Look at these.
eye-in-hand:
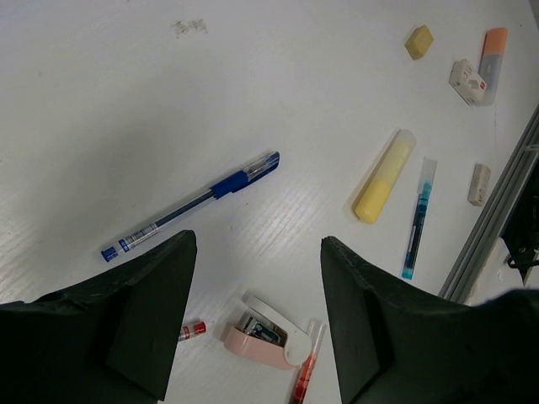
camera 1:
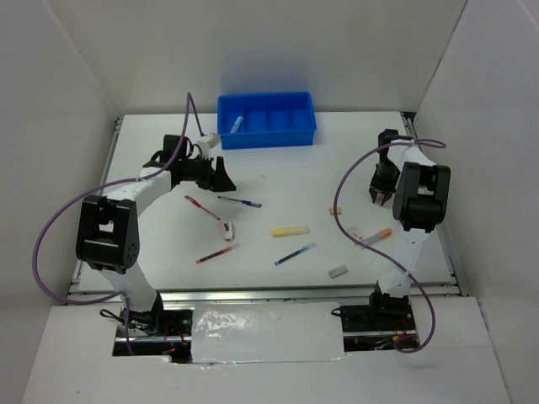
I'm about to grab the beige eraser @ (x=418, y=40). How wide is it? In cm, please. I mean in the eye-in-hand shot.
Approx. 2.5 centimetres.
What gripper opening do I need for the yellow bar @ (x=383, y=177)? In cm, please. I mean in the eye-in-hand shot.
Approx. 2.4 centimetres.
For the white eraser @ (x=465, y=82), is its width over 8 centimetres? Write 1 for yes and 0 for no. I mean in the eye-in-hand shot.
0
